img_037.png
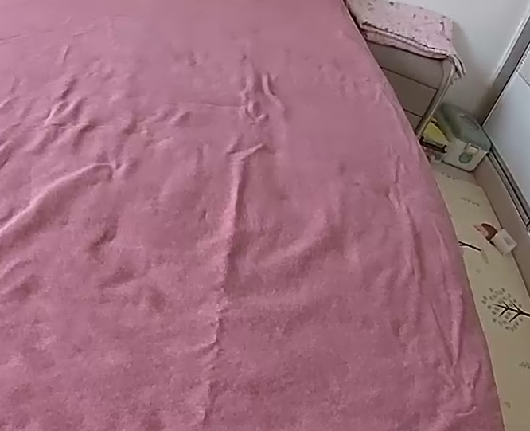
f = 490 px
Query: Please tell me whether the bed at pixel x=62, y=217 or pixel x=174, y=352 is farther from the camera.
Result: the bed at pixel x=62, y=217
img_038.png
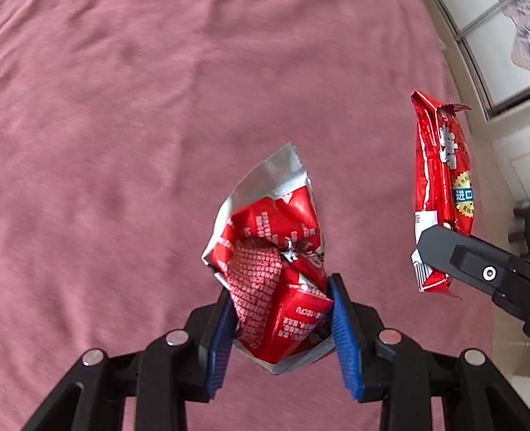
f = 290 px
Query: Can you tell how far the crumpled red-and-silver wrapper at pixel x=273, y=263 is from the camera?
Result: 102 millimetres
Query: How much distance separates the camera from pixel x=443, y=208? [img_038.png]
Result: 115 millimetres
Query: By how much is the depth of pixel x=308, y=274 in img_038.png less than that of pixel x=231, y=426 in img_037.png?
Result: 294 millimetres
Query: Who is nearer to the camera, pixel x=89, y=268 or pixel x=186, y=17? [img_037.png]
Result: pixel x=89, y=268
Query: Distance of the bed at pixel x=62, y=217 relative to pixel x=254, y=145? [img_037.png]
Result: 316 millimetres
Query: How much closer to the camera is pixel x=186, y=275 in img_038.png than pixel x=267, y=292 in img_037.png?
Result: 340 millimetres
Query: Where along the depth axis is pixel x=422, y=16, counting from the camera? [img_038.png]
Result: 345 millimetres
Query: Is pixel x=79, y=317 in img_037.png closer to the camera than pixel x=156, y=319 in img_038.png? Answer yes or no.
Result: no
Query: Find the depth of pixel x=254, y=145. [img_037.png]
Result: 727 millimetres
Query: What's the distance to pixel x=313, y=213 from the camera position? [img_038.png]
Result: 114 millimetres
